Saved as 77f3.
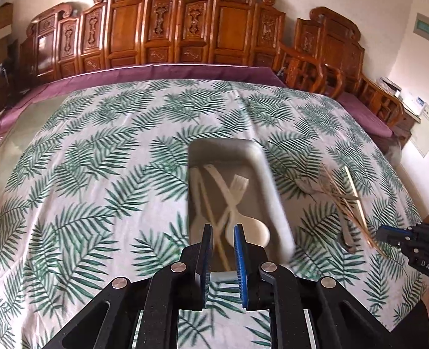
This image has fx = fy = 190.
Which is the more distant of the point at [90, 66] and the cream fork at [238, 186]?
The point at [90, 66]
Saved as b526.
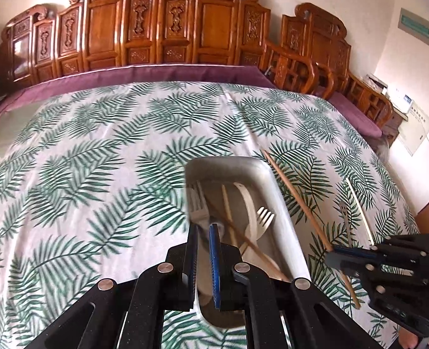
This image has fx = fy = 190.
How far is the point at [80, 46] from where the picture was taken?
Around 31.4 inches
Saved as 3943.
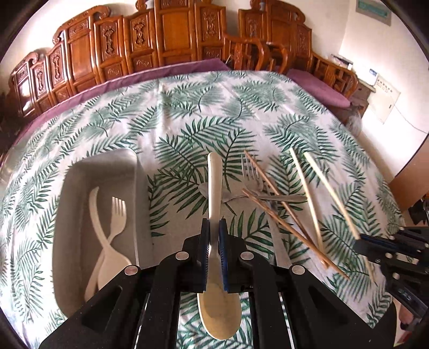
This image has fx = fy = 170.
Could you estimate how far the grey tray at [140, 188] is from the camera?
Around 6.9 inches
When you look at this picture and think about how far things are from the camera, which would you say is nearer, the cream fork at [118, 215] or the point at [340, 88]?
The cream fork at [118, 215]
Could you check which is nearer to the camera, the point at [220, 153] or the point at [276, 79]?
The point at [220, 153]
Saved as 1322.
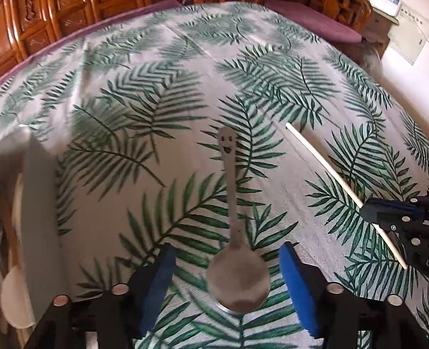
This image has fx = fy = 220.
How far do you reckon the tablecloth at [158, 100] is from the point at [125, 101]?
Around 1.7 inches
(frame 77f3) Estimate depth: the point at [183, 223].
Around 10.5 inches
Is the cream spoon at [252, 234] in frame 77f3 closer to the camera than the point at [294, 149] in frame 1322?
Nope
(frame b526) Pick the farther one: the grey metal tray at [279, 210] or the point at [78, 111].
The point at [78, 111]
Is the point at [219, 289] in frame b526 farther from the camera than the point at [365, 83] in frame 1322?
Nope
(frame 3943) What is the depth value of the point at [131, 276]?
Around 2.4 inches
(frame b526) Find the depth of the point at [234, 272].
Around 3.0 inches
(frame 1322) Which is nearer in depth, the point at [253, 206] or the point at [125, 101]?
The point at [253, 206]
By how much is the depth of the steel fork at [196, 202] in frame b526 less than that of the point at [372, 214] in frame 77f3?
1.6 inches
